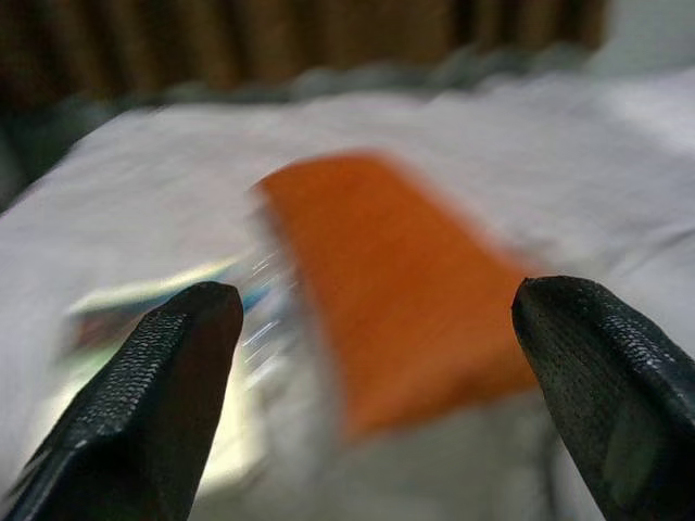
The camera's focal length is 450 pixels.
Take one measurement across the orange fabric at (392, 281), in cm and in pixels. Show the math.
Real span ≈ 17.3 cm
Edges: (317, 307), (487, 249)
Apparent span = √((487 − 317)² + (307 − 249)²) = 180 px
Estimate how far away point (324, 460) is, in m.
0.387
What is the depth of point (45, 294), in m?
0.588
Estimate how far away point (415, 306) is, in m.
0.372
